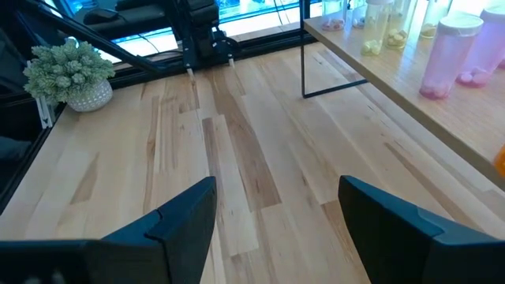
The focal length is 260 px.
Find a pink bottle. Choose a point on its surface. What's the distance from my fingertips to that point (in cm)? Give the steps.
Where the fingertips would meet: at (282, 187), depth ≈ 10.9 cm
Pink bottle: at (458, 28), depth ≈ 18.3 cm
Ahead = object depth - fingertip depth = 18.3 - 10.9 = 7.4 cm
Right of the fingertips ≈ 13.4 cm
Down from the fingertips ≈ -10.1 cm
Straight-line distance = √(ahead² + right² + down²) = √(7.4² + 13.4² + (-10.1)²) = 18.3 cm
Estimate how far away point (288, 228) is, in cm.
30.8
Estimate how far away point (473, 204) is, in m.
0.30
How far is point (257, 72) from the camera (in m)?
0.61
